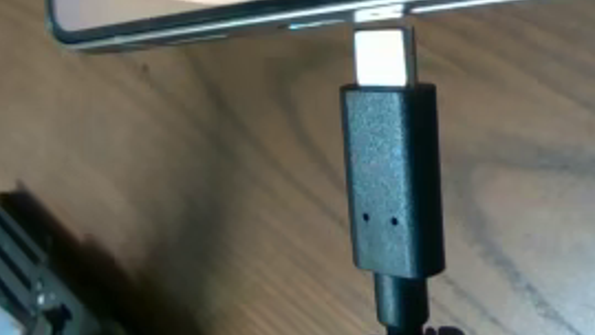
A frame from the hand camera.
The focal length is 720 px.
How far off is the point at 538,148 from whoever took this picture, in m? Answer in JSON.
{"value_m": 0.257}
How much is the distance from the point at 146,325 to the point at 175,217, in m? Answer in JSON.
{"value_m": 0.069}
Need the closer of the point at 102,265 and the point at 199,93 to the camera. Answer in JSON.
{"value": "point at 199,93"}
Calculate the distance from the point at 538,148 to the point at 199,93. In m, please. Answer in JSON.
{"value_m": 0.208}
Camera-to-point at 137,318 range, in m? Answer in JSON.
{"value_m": 0.445}
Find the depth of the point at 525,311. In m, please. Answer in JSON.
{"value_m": 0.262}
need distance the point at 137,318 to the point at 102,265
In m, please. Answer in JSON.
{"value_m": 0.052}
